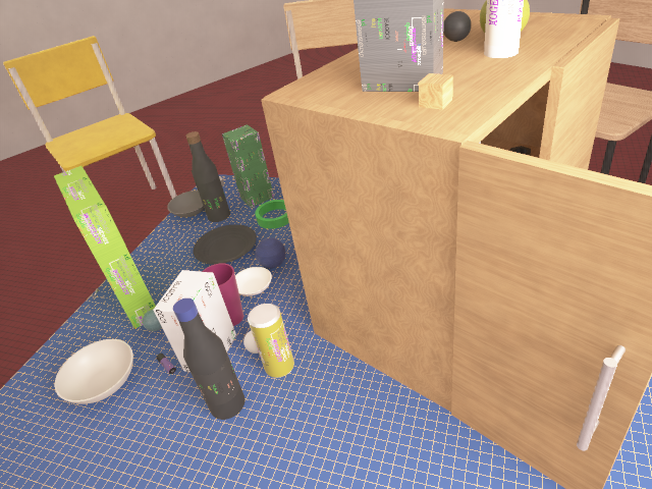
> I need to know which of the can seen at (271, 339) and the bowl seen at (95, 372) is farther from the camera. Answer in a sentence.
Of the can seen at (271, 339) and the bowl seen at (95, 372), the camera is farther from the bowl.
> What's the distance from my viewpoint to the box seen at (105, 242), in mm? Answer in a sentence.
From where the picture was taken, the box seen at (105, 242) is about 869 mm away.
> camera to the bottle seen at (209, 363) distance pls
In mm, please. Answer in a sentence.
The camera is separated from the bottle seen at (209, 363) by 708 mm.
